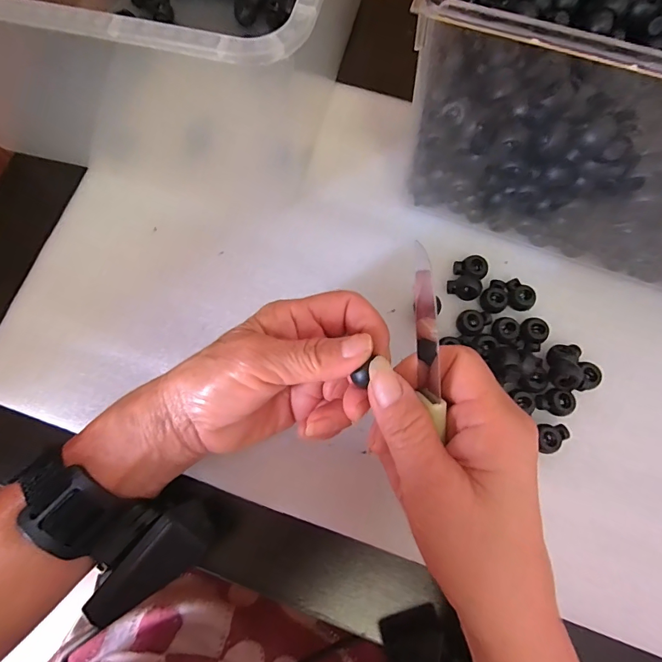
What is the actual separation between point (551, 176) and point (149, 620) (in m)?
0.467

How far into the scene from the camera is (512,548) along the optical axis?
0.160 m

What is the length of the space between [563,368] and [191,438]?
24.1cm

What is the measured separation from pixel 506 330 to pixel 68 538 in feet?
0.961

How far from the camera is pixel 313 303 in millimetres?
229

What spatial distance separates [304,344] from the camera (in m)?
0.206

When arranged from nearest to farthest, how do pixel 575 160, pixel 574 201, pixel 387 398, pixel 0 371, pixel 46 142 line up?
pixel 387 398 → pixel 575 160 → pixel 574 201 → pixel 0 371 → pixel 46 142

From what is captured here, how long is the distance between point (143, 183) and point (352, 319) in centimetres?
25.7

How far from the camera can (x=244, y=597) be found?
368mm

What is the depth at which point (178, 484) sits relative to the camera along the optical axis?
10.75 inches

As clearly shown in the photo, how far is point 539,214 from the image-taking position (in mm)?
273

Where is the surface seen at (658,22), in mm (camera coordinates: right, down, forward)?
(224, -211, 271)

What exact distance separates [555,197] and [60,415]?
1.249 ft

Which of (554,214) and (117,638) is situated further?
(117,638)

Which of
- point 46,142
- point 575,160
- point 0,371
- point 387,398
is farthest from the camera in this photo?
point 46,142

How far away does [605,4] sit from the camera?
0.268 meters

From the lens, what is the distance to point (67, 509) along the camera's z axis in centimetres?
20.4

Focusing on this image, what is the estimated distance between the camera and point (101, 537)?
0.215 metres

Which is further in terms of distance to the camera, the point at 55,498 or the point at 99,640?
the point at 99,640

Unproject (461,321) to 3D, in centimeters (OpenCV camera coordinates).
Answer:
(9.4, -0.7, 28.7)

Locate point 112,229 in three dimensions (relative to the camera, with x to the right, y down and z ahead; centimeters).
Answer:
(-19.0, -8.9, 34.5)

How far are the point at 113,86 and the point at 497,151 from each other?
1.198 ft

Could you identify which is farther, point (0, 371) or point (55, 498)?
point (0, 371)
